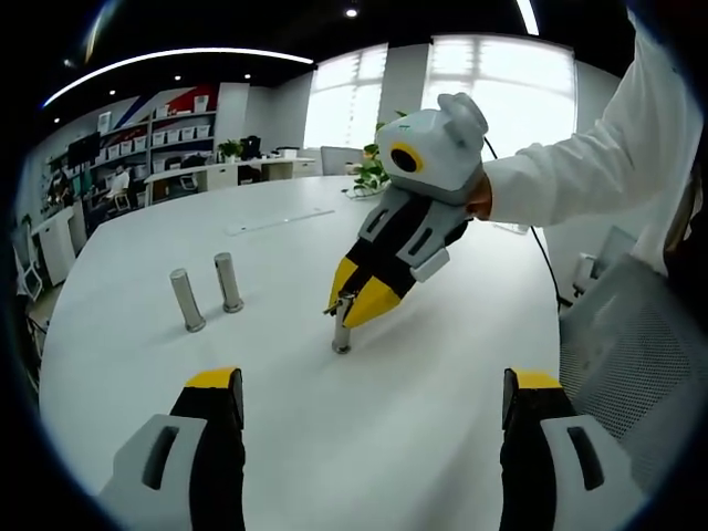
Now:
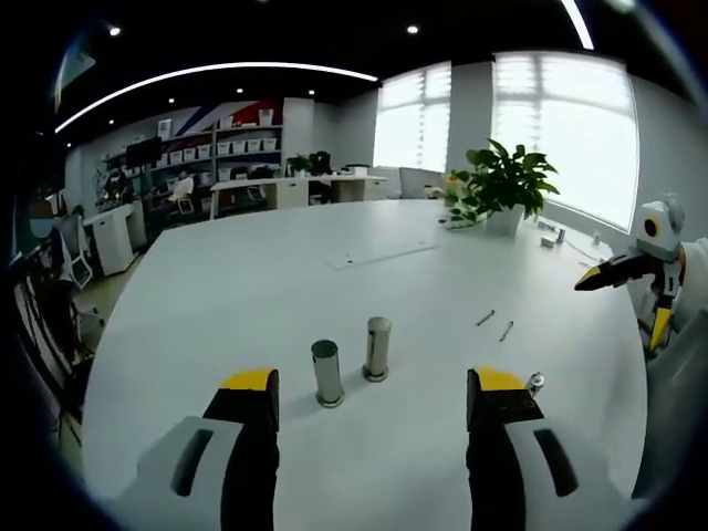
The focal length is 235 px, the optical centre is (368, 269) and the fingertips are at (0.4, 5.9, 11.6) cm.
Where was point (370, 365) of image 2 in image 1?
[227, 302]
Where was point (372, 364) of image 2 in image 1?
[228, 301]
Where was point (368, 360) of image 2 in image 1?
[224, 297]
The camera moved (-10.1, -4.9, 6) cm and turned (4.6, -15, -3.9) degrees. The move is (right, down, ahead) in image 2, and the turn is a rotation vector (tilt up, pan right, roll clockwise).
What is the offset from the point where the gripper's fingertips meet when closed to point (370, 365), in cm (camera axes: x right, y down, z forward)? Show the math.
Same point in image 1: (227, 302)
Lens distortion: too large to triangulate
Estimated depth: about 20.5 cm
Right of the camera: about 0.1 cm
Down from the camera: about 8.9 cm
From the fingertips = (right, down, depth) - fingertips = (0.1, 8.9, 20.5) - (0.4, 5.9, 11.6) = (-0.3, 3.0, 8.9) cm
If I closed now, would that point be between the fingertips? no
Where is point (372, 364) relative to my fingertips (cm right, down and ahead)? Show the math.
Same point in image 1: (228, 301)
Lens distortion: too large to triangulate
Estimated depth: about 20.3 cm
Right of the camera: about 0.3 cm
Down from the camera: about 8.7 cm
From the fingertips = (right, down, depth) - fingertips = (0.3, 8.7, 20.3) - (0.4, 5.9, 11.6) = (-0.1, 2.8, 8.7) cm
If I closed now, would that point be between the fingertips? no
